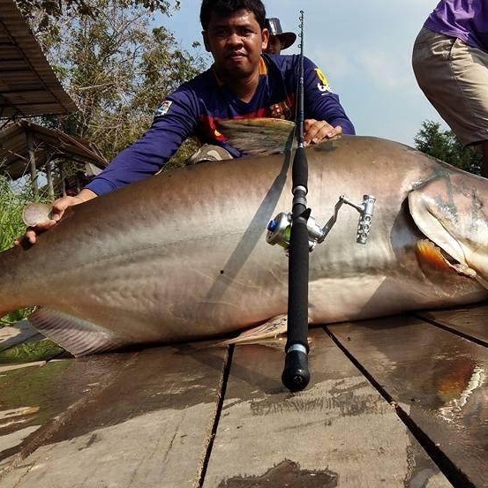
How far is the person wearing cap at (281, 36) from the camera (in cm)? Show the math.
Edge pixels: (277, 17), (277, 54)
True size ≈ 24.8 cm
Size in pixels = 54 - 17 = 37 px
Focal length ≈ 600 px
Depth = focal length · true size / size in pixels = 600 · 24.8 / 37 = 402.2 cm
